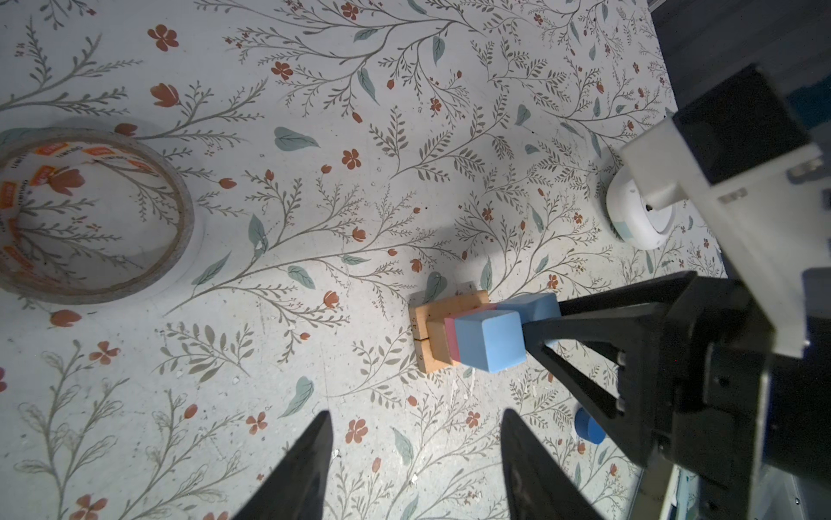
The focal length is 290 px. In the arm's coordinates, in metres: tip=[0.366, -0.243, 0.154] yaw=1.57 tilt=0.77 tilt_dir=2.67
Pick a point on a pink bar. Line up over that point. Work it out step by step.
Pink bar: pixel (451, 323)
Where the gripper would land: (337, 371)
Error right in the image ≈ 0.066 m
Error up in the image ≈ 0.032 m
Image right, in the arm's axes = (cos(yaw), sin(yaw)) = (cos(1.57), sin(1.57)) = (0.001, 1.000)
Image up, in the arm's axes = (-sin(yaw), cos(yaw)) = (-1.000, 0.001)
Move = error right · image right + error up · image up = 0.066 · (0.001, 1.000) + 0.032 · (-1.000, 0.001) = (-0.032, 0.066) m
Goal = tip + move = (0.366, -0.243) + (-0.032, 0.066) = (0.334, -0.177) m
Distance to move = √((-0.032)² + 0.066²) = 0.073 m
Lined up before the move (within 0.02 m)? 0.073 ≥ 0.02, so no
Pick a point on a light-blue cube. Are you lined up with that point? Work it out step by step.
Light-blue cube: pixel (489, 331)
Where the gripper would land: (337, 371)
Error right in the image ≈ 0.071 m
Error up in the image ≈ 0.027 m
Image right, in the arm's axes = (cos(yaw), sin(yaw)) = (cos(1.57), sin(1.57)) = (0.001, 1.000)
Image up, in the arm's axes = (-sin(yaw), cos(yaw)) = (-1.000, 0.001)
Move = error right · image right + error up · image up = 0.071 · (0.001, 1.000) + 0.027 · (-1.000, 0.001) = (-0.027, 0.071) m
Goal = tip + move = (0.366, -0.243) + (-0.027, 0.071) = (0.339, -0.172) m
Distance to move = √((-0.027)² + 0.071²) = 0.076 m
Lined up (within 0.02 m)? 0.076 ≥ 0.02, so no
